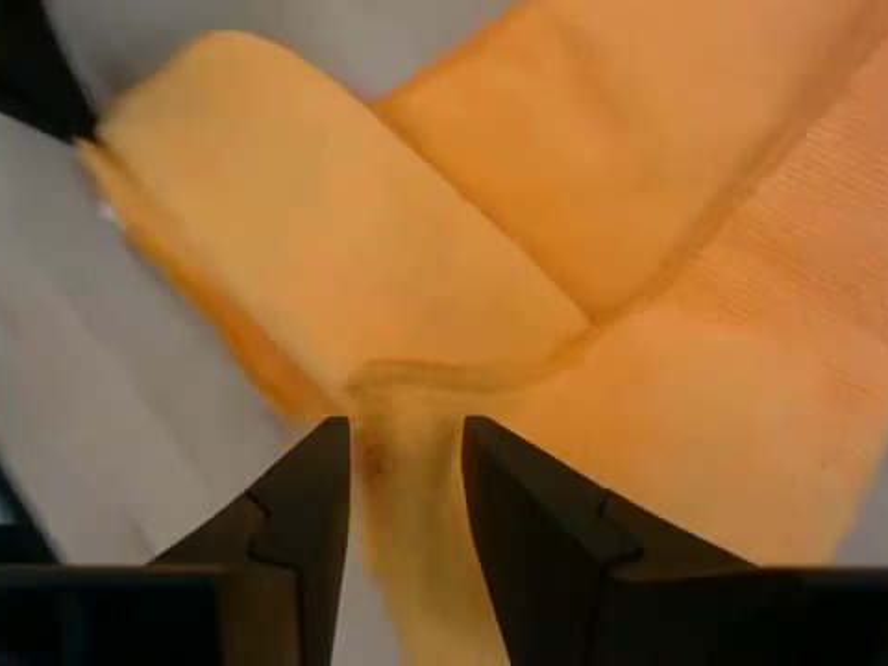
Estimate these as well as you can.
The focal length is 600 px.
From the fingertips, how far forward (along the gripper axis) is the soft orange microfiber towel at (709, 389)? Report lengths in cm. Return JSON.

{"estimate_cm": 5.2}

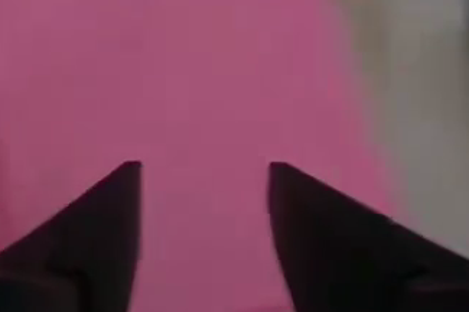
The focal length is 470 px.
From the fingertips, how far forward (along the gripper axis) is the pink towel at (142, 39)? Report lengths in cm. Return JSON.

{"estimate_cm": 5.8}

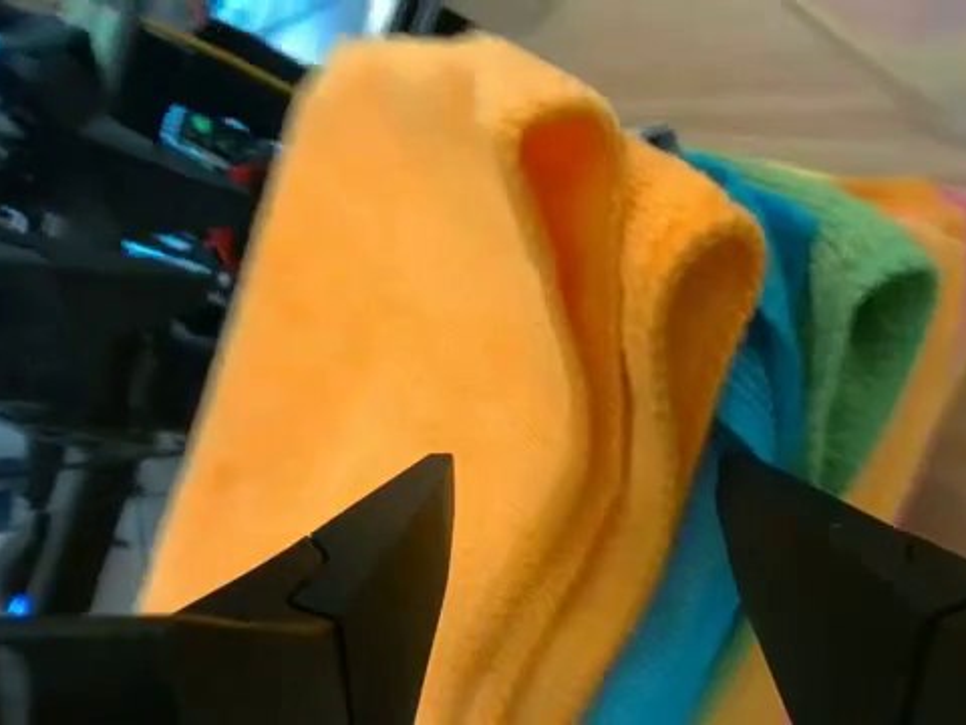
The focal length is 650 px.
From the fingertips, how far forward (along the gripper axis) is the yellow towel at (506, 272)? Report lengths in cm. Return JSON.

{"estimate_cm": 3.1}

